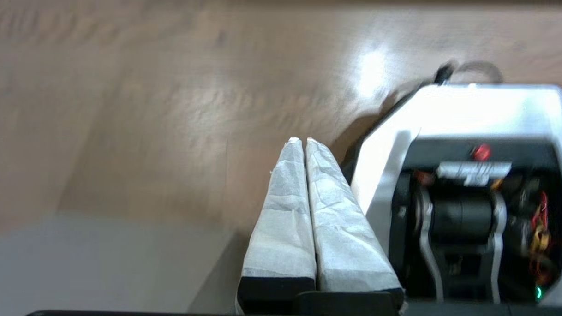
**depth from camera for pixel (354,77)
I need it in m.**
0.824 metres.

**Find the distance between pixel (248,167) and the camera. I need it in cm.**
86.9 centimetres.

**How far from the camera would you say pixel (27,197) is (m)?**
0.928 metres.

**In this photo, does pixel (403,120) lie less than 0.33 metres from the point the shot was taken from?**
No.

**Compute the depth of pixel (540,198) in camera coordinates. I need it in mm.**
607 millimetres.

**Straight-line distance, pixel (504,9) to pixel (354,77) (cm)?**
40.7 centimetres.

